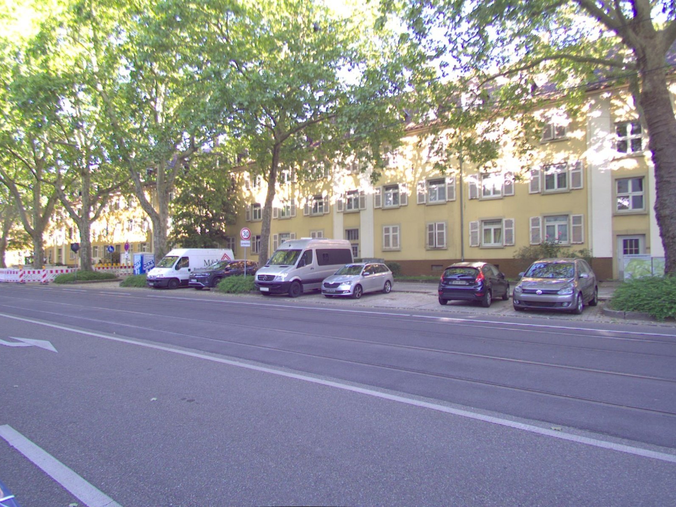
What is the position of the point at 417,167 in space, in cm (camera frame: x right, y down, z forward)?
(540, -580, 2956)

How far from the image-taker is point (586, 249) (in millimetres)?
23823

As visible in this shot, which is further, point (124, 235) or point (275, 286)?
point (124, 235)

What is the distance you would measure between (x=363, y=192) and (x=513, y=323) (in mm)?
22757

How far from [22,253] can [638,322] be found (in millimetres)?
86540

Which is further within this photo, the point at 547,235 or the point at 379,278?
the point at 547,235

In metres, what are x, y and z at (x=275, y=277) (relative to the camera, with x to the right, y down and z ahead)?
(-2.67, 0.99, 17.76)

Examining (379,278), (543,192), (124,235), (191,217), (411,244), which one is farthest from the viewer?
(124,235)

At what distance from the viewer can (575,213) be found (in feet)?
79.7

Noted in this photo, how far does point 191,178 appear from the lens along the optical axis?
37866mm

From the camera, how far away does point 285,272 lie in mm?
17973

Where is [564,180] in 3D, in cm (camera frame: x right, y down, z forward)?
(1285, -407, 2514)

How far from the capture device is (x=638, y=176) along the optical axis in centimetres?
2284

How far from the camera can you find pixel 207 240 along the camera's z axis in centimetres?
3637

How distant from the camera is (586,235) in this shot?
2400 centimetres

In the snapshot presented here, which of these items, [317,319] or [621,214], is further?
[621,214]

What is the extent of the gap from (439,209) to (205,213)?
22470mm

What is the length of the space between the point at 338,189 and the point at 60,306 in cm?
2247

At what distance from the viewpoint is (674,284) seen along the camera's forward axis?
11.5 m

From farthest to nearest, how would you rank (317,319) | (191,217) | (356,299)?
1. (191,217)
2. (356,299)
3. (317,319)

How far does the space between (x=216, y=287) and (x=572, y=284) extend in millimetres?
15744

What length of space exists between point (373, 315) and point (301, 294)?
7.88 metres

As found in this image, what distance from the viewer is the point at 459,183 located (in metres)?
27.9
